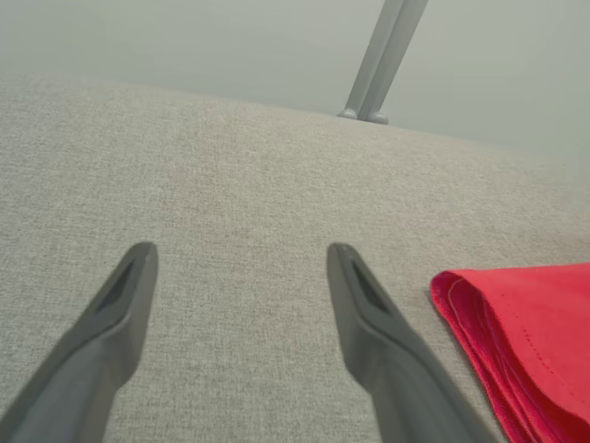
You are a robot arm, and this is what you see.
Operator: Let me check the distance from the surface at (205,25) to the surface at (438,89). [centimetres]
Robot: 41.1
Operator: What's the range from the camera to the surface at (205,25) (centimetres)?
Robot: 61.6
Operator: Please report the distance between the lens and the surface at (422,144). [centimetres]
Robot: 39.4
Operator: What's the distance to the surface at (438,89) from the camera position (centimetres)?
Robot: 78.2
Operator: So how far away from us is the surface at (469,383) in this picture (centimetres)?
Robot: 20.7
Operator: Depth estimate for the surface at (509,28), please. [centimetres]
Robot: 72.3
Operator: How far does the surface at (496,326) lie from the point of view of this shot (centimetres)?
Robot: 21.5
